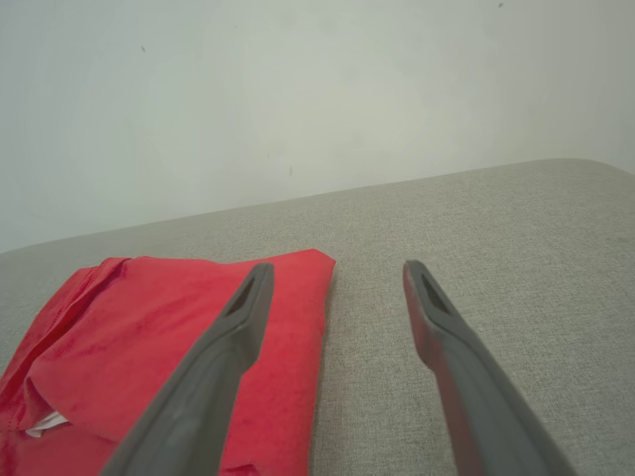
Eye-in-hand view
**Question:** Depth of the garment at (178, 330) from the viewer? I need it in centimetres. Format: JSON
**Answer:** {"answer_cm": 21.8}

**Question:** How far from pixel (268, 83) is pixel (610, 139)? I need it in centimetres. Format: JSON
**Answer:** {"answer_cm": 62.0}

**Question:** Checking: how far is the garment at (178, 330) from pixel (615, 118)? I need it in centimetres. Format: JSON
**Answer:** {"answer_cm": 74.2}

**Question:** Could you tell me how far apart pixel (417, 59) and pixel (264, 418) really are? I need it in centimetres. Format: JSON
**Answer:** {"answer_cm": 57.1}

